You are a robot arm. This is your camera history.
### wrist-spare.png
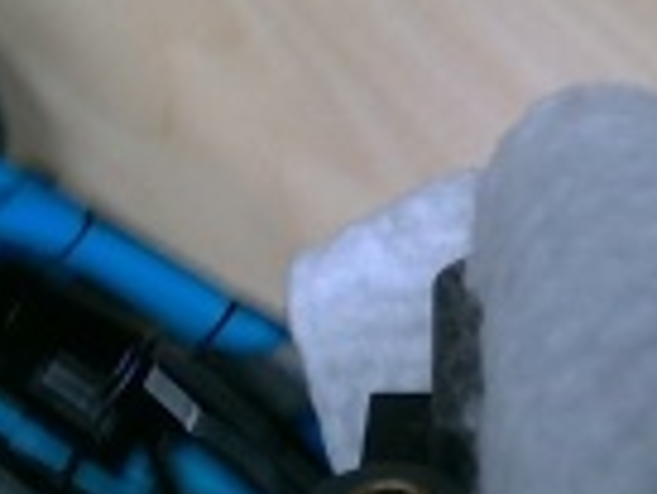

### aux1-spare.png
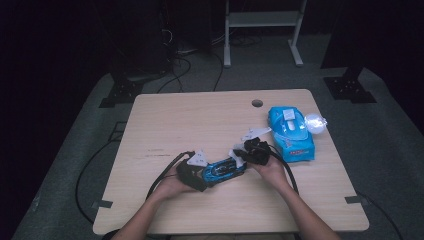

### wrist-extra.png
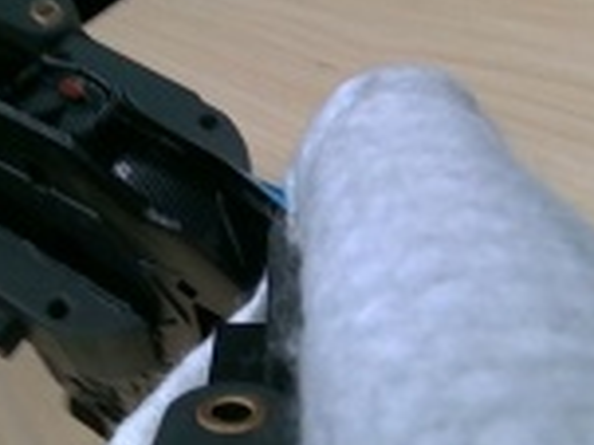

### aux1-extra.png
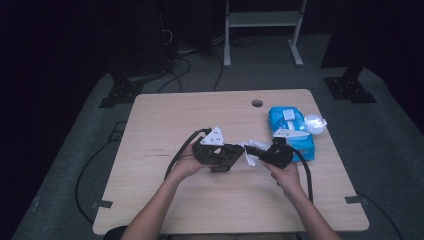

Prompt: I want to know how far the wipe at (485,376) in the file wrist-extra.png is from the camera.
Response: It's roughly 0.070 m from the lens.

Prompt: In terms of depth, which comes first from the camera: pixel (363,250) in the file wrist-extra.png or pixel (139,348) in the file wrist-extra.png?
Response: Should be pixel (363,250) in the file wrist-extra.png.

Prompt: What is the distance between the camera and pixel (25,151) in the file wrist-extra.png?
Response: About 0.144 m from the camera.

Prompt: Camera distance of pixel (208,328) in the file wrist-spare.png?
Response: I'd estimate 0.134 m.

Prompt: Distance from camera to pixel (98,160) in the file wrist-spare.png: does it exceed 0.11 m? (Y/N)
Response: Y

